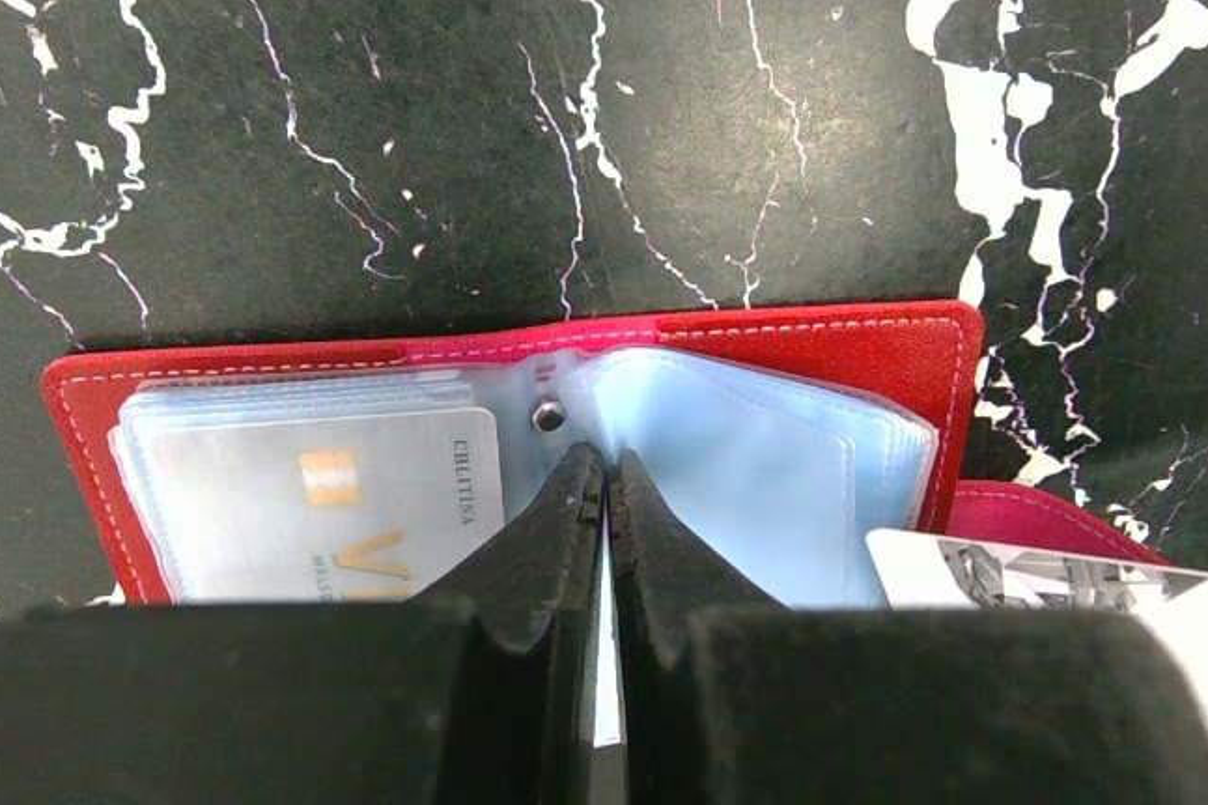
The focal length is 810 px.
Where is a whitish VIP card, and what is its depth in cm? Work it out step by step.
Pixel: (320, 507)
Opposite edges: (144, 523), (501, 498)
Size in the image = √((501 - 144)² + (523 - 498)²) = 358 px
Actual size ≈ 6.3 cm
Distance = focal length · actual size / size in the image = 810 · 6.3 / 358 = 14.3 cm
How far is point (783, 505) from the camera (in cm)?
14.8
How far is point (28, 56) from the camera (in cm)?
11.1
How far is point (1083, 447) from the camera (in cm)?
16.4
